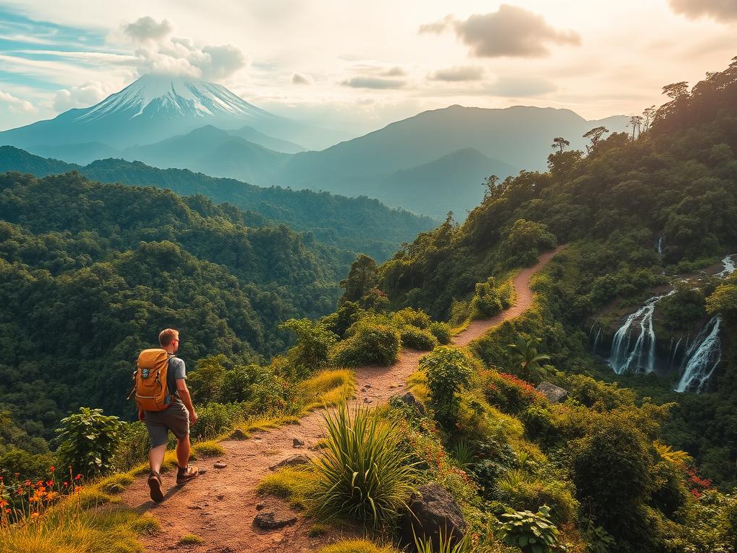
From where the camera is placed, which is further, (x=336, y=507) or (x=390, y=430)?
(x=390, y=430)

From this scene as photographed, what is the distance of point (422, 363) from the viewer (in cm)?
1026

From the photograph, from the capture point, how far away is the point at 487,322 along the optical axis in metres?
22.5

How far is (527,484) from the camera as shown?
24.5 ft

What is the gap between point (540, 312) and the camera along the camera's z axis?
947 inches

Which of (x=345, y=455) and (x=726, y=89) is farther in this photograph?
(x=726, y=89)

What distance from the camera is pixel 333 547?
13.0ft

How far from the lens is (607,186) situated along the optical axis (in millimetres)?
34773

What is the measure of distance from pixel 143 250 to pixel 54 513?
232 feet

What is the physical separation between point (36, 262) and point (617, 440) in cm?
8453

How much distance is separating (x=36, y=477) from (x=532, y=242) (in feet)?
107

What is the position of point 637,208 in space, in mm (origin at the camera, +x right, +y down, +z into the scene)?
(21298, -5387, 32263)

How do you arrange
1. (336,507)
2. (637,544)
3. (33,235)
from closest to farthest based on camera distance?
(336,507), (637,544), (33,235)

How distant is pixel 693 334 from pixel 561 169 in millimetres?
23132

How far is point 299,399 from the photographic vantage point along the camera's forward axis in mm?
9443

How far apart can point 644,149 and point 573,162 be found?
611 cm

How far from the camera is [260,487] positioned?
525 centimetres

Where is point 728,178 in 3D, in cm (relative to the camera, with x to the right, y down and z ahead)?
(2664, -726, 3028)

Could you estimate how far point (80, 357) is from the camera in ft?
163

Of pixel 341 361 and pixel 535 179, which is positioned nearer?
pixel 341 361

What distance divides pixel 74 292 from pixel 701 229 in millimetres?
69486

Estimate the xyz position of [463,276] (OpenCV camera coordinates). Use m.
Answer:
(8.26, -0.02, 35.23)

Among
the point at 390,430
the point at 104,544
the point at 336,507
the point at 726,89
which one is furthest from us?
the point at 726,89
